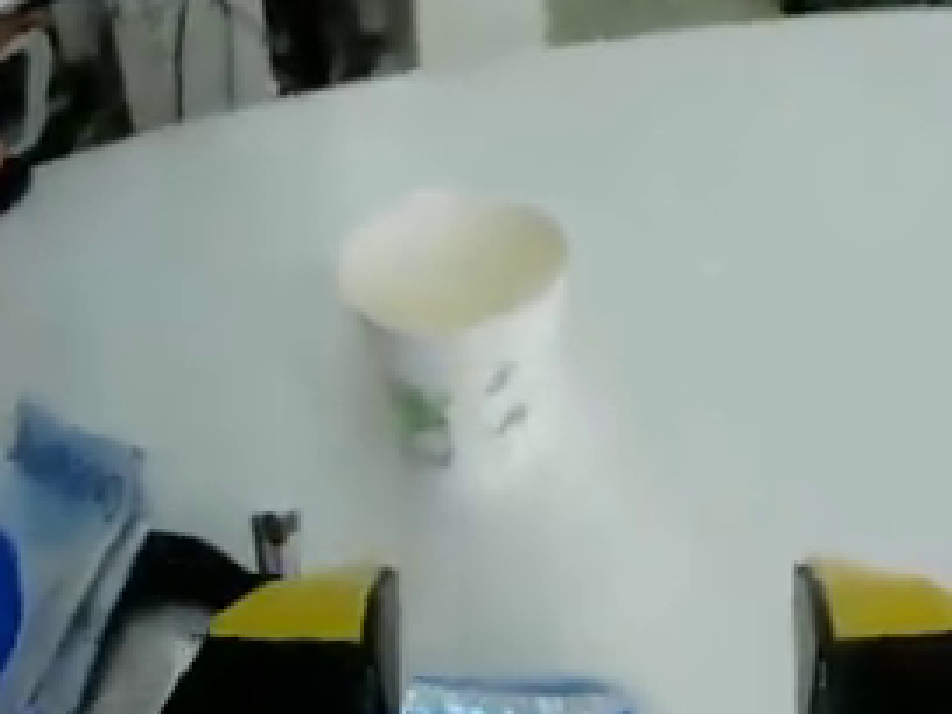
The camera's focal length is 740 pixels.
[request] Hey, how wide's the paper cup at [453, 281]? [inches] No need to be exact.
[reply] 2 in
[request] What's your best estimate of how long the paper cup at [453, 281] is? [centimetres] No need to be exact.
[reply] 9 cm
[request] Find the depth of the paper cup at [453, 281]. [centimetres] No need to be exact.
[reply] 23 cm
